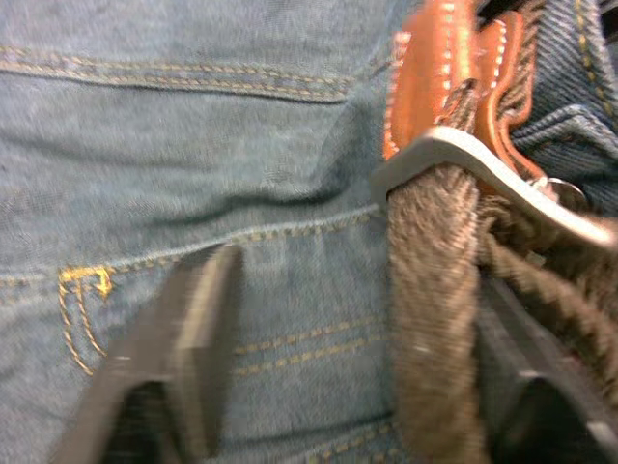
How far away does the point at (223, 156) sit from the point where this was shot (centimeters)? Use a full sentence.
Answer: From the lens, the point at (223, 156) is about 13.9 cm away.
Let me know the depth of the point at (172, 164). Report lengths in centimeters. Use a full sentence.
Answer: The distance from the camera to the point at (172, 164) is 14.0 cm.
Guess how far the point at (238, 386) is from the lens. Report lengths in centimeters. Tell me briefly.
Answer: The point at (238, 386) is at a depth of 11.0 cm.
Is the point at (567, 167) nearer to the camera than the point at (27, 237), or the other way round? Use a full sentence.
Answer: When the point at (27, 237) and the point at (567, 167) are compared by distance to the camera, the closer is the point at (567, 167).
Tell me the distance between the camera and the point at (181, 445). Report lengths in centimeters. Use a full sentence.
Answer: From where the picture was taken, the point at (181, 445) is about 6.1 cm away.
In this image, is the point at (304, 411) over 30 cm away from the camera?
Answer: No.
